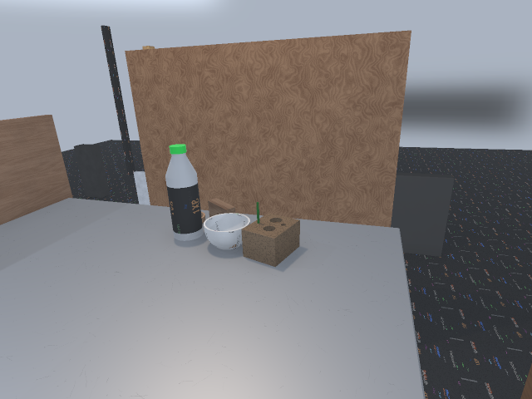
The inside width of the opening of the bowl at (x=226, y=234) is 7.9 centimetres.
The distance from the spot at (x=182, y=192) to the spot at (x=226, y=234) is 12.0 centimetres.
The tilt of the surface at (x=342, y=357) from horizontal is 0 deg.
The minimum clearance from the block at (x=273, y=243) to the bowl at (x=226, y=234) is 1.0 centimetres.
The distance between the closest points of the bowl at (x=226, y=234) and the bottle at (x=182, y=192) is 2.7 centimetres.
